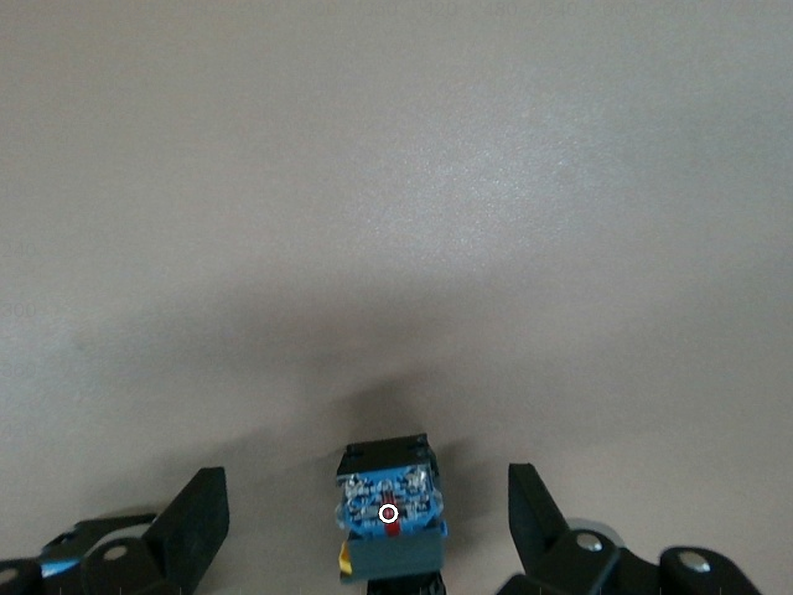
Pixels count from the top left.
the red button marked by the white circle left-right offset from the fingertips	0.3 in right
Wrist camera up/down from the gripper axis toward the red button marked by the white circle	down
